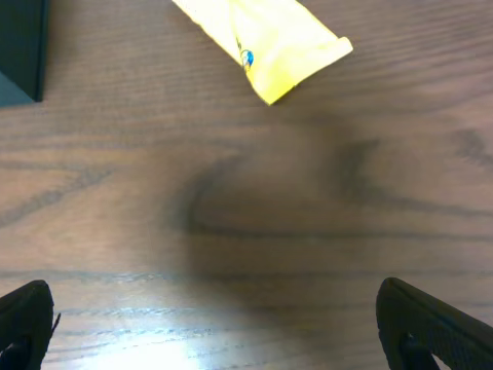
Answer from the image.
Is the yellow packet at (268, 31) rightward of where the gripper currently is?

yep

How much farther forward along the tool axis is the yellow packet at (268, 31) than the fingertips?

13.4 centimeters more.

